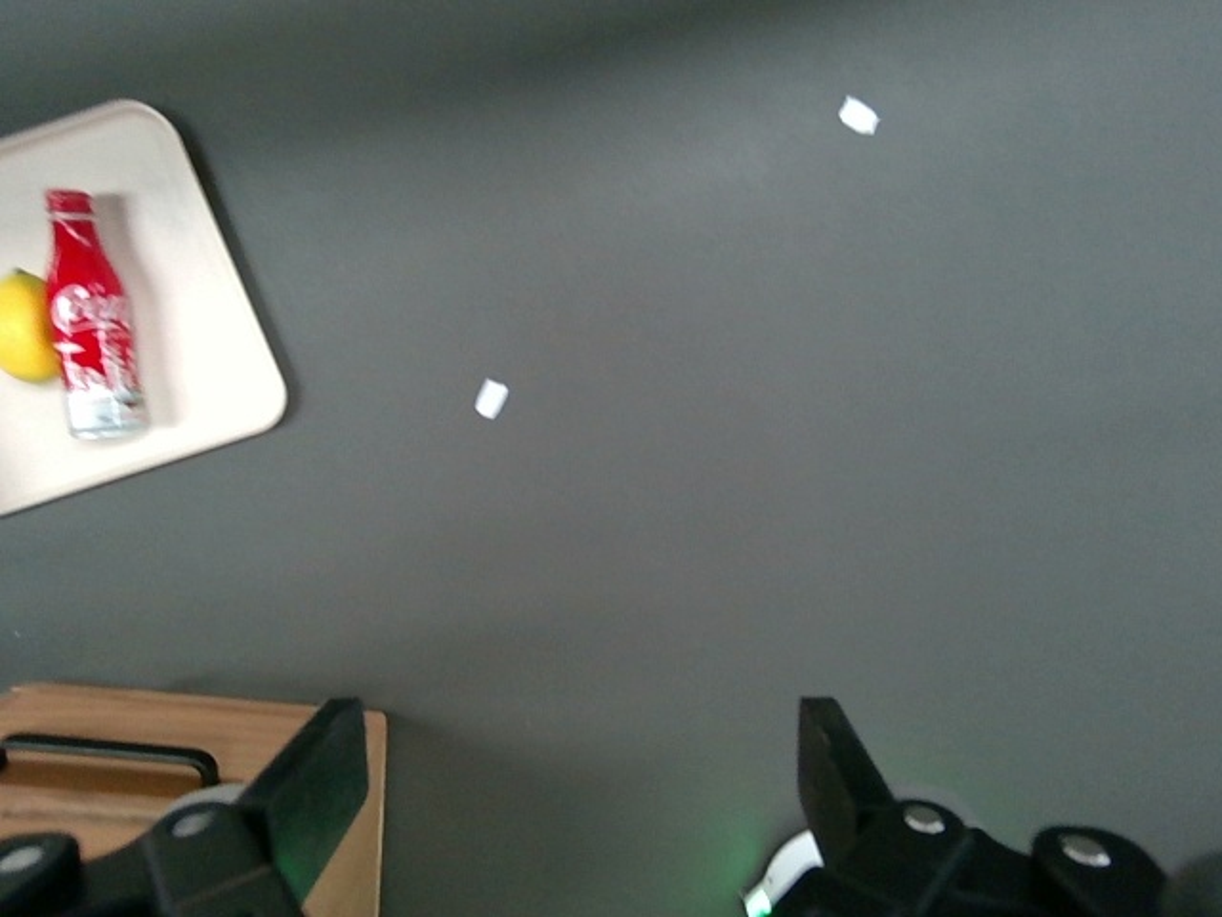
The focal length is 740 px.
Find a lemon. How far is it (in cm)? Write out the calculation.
Pixel: (23, 325)
Edges: (29, 274), (29, 381)
Apparent size = 381 - 274 = 107 px
Physical size ≈ 8.3 cm
Distance = focal length · physical size / apparent size = 740 · 8.3 / 107 = 57.4 cm
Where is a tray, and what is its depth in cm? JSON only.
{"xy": [210, 325], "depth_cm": 60.6}
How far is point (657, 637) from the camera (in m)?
0.683
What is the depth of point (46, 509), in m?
0.635
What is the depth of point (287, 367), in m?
0.616
